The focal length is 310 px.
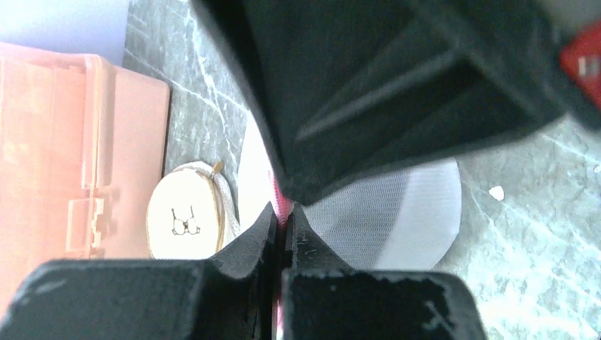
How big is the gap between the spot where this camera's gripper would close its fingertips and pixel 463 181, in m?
0.154

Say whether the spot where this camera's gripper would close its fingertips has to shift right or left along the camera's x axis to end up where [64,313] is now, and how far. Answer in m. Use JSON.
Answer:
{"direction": "left", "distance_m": 0.018}

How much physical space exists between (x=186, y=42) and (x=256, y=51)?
450 mm

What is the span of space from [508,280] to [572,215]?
60 millimetres

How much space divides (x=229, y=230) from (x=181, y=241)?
10.1 cm

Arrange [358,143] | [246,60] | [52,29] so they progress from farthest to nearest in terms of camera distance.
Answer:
[52,29] → [358,143] → [246,60]

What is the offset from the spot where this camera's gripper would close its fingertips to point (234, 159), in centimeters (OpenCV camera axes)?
(-7.5, -3.3, 23.6)

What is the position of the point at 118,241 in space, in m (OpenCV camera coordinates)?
(-0.260, 0.101, 0.437)

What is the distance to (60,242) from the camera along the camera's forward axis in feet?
1.247

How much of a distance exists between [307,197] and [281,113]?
0.118 ft

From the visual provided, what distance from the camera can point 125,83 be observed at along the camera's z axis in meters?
0.403

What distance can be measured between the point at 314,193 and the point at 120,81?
15.80 inches

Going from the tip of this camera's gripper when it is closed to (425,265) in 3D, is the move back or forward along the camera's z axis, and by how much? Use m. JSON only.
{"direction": "forward", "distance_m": 0.071}

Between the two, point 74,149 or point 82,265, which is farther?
point 74,149

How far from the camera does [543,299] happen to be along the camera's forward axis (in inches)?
7.99

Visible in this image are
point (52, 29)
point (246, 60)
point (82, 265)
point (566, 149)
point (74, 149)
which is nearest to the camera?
point (82, 265)

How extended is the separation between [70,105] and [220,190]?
0.209 m

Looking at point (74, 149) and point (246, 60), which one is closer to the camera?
point (246, 60)

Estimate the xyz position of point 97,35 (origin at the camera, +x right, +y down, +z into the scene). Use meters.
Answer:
(-0.358, -0.242, 0.535)

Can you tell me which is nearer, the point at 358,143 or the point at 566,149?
the point at 358,143

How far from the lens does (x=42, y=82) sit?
0.346 metres

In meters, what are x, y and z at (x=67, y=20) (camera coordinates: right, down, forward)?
(-0.382, -0.250, 0.498)

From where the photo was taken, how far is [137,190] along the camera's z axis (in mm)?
447

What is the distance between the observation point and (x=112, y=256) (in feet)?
1.423

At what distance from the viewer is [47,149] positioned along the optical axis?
0.359 meters

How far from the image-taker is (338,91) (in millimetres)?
69

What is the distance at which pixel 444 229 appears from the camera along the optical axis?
22.1cm
